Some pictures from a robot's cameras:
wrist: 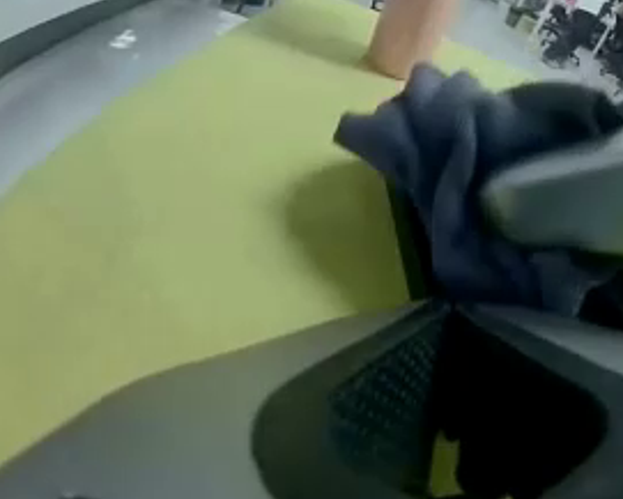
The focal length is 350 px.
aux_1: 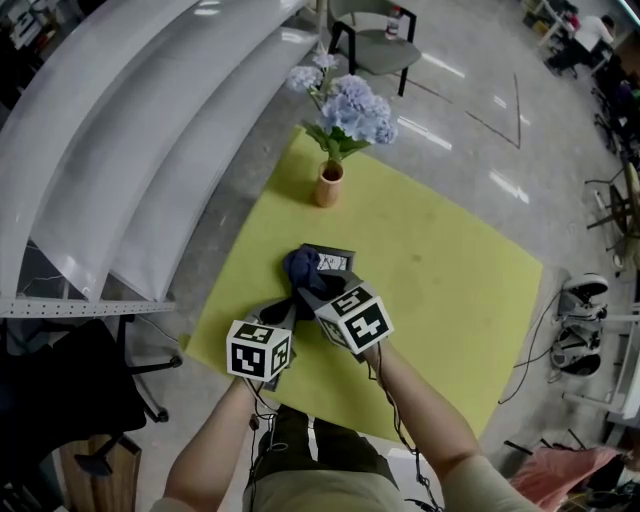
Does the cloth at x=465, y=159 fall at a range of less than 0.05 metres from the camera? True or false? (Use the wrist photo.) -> false
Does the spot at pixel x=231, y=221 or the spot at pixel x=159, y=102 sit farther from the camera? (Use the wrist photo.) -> the spot at pixel x=159, y=102
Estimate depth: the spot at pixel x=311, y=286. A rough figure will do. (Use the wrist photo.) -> approx. 0.14 metres
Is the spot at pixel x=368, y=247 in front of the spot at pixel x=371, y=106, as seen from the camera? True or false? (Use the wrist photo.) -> true
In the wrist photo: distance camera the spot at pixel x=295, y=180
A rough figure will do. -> approx. 0.17 metres
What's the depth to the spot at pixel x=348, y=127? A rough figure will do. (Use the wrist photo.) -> approx. 0.13 metres
